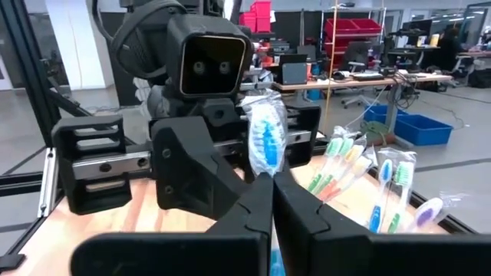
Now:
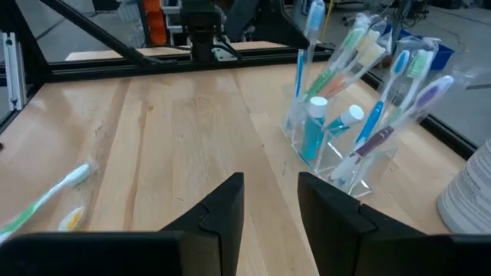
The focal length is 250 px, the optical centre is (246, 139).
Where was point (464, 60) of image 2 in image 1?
[466, 135]
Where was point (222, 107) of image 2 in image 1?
hidden
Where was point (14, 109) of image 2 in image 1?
[42, 215]
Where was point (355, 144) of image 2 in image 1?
hidden
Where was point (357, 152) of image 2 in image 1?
hidden
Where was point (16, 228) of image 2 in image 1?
out of view
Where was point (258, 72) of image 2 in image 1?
hidden
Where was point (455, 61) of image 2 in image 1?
[457, 136]
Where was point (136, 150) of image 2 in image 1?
hidden
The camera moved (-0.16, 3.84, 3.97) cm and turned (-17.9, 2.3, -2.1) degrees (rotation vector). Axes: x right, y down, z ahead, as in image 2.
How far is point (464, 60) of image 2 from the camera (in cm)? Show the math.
Match in image 1: (466, 135)
Lens distortion: small
Corrected for the turn = (466, 135) rotated by (17.9, -2.3, 2.1) degrees = (460, 64)
Shift in x = 460 - 464 = -4 px, too small to triangulate
Estimated depth ≈ 279.8 cm
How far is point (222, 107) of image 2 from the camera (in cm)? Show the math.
Match in image 1: hidden, so can't triangulate
Estimated depth ≈ 48.5 cm
